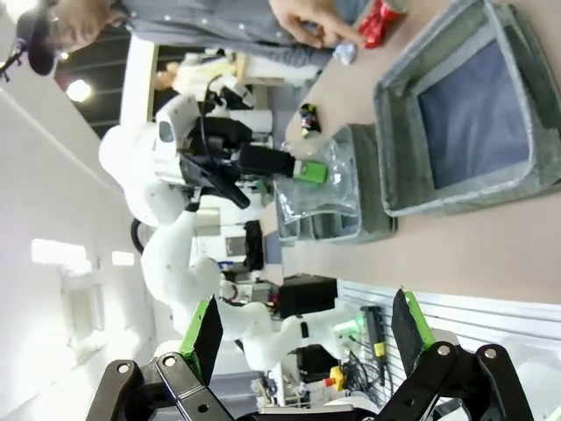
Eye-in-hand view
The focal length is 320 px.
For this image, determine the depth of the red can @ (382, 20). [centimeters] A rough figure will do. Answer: 48 centimeters
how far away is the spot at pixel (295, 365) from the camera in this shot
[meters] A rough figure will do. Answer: 3.15 meters
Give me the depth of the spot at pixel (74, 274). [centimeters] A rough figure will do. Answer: 269 centimeters
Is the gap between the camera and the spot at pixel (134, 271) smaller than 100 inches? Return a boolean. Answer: False
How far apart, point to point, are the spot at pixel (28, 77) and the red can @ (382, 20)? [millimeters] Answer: 2523 millimeters
